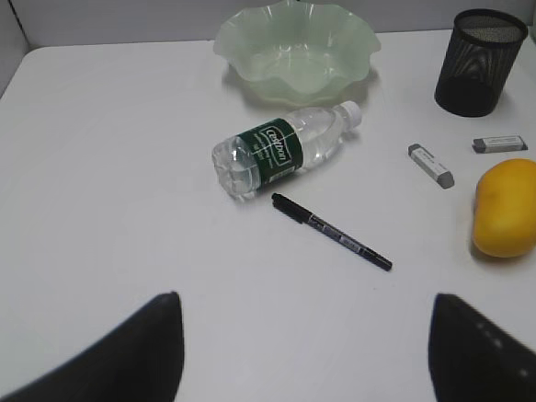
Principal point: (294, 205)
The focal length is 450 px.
1. In cm, how far is the mango from the fingertips along x, y and z, given camera axes x right, y down, z forward? Positive values mean it lies in that axis's positive direction from the fingertips.
(19.4, -4.2, 28.9)
2. In the camera frame (x right, y down, z forward), what are the coordinates of the bottle if the origin is placed at the point where the gripper's fingertips meet? Use cm.
(-3.2, -8.2, 32.6)
